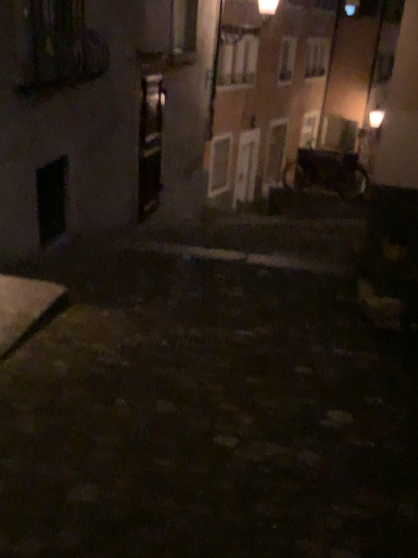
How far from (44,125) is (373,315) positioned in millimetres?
2847

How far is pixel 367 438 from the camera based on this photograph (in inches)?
97.1

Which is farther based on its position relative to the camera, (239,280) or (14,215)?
(239,280)

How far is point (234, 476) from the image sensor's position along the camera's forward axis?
2087 mm

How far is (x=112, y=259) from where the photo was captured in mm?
4800

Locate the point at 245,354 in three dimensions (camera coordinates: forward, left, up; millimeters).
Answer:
(3183, -199, -410)

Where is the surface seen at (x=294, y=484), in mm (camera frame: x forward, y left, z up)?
(2092, -307, -740)

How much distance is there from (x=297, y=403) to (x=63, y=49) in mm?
3186

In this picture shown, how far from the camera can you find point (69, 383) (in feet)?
8.53

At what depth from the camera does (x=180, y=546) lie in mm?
1720

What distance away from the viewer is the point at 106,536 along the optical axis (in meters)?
1.73

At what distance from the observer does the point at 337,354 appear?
3308 mm

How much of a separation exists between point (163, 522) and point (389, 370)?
5.79ft

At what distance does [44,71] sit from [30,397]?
2.71 meters

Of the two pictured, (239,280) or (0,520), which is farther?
(239,280)

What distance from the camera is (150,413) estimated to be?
2.45 meters

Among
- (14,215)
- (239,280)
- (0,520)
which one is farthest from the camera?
(239,280)

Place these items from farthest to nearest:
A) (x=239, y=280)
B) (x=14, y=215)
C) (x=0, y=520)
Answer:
(x=239, y=280), (x=14, y=215), (x=0, y=520)

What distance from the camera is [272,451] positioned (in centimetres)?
227

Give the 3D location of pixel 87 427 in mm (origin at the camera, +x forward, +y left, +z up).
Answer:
(2286, 479, -587)

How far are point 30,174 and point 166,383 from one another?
7.82 ft

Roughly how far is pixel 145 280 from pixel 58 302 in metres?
0.95
